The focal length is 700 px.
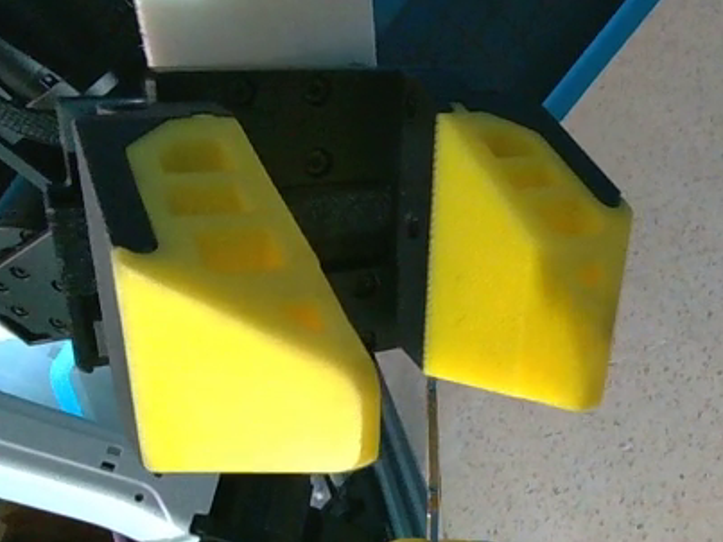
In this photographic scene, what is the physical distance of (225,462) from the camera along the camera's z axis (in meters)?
0.095

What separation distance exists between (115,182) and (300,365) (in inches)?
1.63

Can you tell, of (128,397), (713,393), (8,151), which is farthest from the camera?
(713,393)

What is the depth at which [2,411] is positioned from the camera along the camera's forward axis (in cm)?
42.7

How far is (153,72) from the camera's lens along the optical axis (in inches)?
5.44

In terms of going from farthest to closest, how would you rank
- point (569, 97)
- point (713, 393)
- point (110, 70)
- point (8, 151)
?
point (569, 97), point (713, 393), point (8, 151), point (110, 70)

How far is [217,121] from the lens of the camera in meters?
0.122

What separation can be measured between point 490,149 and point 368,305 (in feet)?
0.172

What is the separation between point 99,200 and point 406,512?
482 mm

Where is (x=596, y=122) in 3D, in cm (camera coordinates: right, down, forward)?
(20.7, -13.0, 61.0)

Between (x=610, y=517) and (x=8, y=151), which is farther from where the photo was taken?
(x=610, y=517)

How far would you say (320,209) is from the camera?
159 mm

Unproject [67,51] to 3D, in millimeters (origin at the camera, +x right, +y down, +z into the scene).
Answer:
(-76, -57, 195)

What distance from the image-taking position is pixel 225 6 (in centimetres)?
14.3

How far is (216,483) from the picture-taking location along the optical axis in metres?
0.456

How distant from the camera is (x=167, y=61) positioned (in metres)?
0.146

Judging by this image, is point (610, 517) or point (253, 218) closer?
point (253, 218)

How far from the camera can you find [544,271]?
0.110 meters

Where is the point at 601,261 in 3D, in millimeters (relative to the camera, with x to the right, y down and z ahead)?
(39, -2, 111)

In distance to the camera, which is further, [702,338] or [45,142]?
[702,338]

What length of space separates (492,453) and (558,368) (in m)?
0.398

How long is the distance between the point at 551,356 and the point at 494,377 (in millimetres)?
19
